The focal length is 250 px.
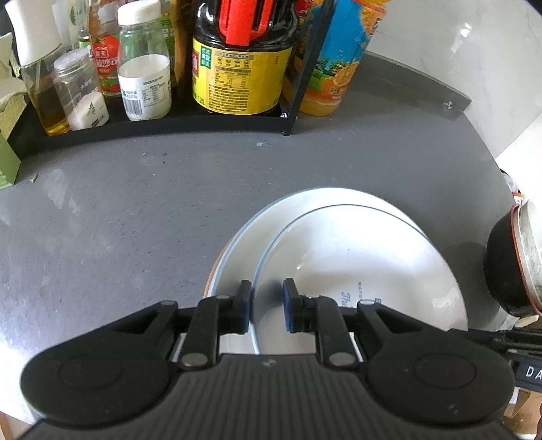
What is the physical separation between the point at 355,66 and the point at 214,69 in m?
0.159

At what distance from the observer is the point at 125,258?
181 mm

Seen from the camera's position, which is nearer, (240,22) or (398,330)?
(398,330)

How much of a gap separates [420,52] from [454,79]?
0.155 m

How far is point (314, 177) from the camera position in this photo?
25.5cm

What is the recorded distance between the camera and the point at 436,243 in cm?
25.6

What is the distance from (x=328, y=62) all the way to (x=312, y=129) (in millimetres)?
87

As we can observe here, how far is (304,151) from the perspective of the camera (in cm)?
26.9

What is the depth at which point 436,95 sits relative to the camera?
1.471 ft

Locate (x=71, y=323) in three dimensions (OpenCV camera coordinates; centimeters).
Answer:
(-16.1, 8.1, 14.6)

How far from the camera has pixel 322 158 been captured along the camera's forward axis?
0.271 m

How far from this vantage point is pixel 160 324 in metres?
0.074

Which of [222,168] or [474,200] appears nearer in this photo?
[222,168]

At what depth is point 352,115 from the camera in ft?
1.062

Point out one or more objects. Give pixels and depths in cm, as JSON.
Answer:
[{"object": "black condiment rack", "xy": [142, 127], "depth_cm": 22.5}, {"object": "dark soy sauce jug", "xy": [242, 68], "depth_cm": 18.6}]

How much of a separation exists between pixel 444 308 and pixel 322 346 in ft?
0.520

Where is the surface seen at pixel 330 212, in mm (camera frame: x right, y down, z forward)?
(43, -9, 173)

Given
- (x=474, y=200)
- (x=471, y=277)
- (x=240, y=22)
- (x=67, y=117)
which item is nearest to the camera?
(x=240, y=22)
